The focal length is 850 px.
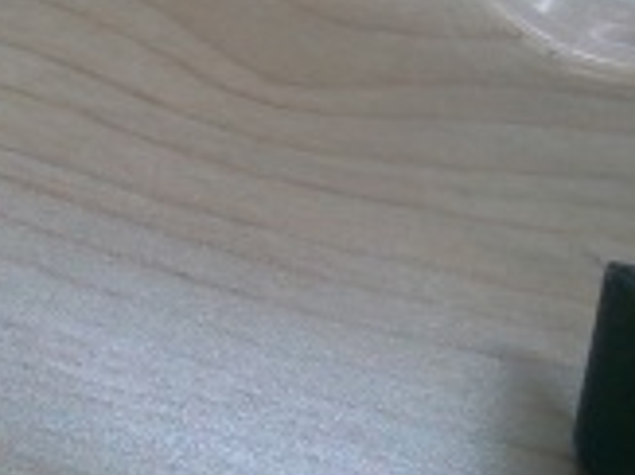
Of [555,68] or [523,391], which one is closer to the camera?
[523,391]

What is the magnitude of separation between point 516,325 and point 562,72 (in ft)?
0.14

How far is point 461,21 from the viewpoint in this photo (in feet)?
0.46

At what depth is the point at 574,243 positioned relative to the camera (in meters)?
0.12

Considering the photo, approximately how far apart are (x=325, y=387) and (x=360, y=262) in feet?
0.06

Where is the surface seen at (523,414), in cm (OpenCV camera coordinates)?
(2.5, 2.2, 11.0)

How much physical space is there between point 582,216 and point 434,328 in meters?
0.03

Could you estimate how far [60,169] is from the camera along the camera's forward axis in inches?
4.55

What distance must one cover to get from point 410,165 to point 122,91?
0.04 meters

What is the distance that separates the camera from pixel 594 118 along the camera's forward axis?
0.14 meters

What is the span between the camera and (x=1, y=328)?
4.05 inches

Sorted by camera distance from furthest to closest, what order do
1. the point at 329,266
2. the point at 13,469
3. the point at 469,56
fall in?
the point at 469,56, the point at 329,266, the point at 13,469

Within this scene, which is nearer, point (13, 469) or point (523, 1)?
point (13, 469)

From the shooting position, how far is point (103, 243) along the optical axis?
0.365 ft

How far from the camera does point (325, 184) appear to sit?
12.1cm

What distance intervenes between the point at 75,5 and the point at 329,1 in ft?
0.13

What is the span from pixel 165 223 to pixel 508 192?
4.8cm

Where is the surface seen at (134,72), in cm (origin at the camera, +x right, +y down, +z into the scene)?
(-2.8, -2.5, 12.6)

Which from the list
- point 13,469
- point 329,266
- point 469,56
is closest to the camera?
point 13,469

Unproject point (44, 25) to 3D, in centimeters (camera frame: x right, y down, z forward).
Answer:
(-4.2, -3.3, 12.7)

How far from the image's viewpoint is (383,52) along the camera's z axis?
135 mm

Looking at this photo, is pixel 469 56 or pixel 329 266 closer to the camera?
pixel 329 266

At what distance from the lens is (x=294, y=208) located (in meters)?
0.12
